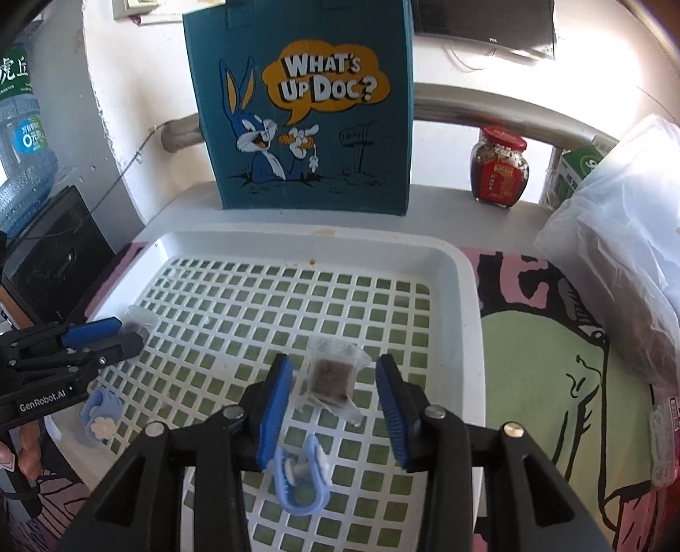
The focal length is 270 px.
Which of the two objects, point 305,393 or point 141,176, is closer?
point 305,393

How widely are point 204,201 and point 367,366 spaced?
0.363 meters

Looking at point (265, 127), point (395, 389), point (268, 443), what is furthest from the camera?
point (265, 127)

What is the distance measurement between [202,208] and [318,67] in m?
0.260

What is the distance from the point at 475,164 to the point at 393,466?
0.344 meters

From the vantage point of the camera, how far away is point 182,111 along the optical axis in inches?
15.83

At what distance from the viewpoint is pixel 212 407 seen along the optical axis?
14.4 cm

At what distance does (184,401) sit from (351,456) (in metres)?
0.114

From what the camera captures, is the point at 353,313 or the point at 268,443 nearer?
the point at 268,443

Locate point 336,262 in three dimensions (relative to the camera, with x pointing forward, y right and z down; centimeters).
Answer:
(22.6, -0.3, -1.1)

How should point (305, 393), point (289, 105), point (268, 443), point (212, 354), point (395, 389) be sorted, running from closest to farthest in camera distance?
1. point (268, 443)
2. point (395, 389)
3. point (305, 393)
4. point (212, 354)
5. point (289, 105)

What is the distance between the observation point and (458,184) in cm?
134.3

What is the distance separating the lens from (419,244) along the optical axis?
204mm

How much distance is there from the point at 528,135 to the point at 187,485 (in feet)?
1.706

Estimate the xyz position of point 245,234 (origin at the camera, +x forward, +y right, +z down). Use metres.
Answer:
(0.236, -0.087, -0.039)

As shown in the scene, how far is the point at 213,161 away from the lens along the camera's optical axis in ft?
1.014

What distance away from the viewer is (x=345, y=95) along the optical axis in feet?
0.799

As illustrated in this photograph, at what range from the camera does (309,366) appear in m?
0.150

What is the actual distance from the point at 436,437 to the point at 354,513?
0.263 feet

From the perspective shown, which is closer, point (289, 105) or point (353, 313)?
point (353, 313)

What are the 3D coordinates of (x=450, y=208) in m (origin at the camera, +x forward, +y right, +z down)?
(0.318, 0.141, -0.087)

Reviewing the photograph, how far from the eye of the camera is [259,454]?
0.063 m

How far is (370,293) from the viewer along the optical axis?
0.668ft
